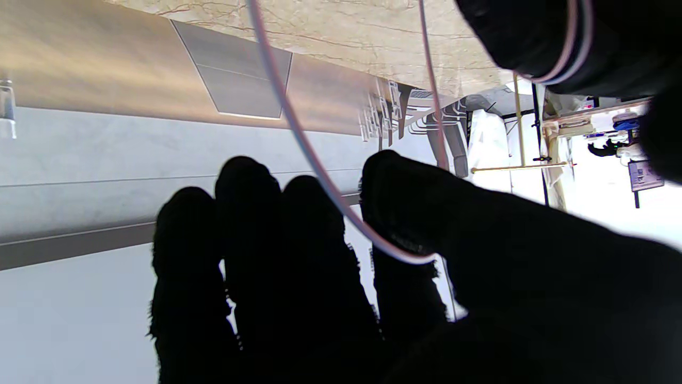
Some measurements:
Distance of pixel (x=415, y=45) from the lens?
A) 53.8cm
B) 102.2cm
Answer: A) 53.8cm
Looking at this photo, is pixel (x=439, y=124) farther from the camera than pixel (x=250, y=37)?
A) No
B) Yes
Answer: B) Yes
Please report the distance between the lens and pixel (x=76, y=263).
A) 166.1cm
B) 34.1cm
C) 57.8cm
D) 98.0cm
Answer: B) 34.1cm
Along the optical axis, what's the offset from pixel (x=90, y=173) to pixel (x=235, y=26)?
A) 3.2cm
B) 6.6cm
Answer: B) 6.6cm
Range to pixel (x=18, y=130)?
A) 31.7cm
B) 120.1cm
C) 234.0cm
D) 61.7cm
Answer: A) 31.7cm
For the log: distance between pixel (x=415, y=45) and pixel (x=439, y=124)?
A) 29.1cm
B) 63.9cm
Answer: B) 63.9cm
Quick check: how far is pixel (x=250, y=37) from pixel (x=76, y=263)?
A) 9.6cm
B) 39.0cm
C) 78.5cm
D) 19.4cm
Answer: B) 39.0cm
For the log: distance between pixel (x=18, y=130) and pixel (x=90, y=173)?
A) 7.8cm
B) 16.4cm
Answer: A) 7.8cm
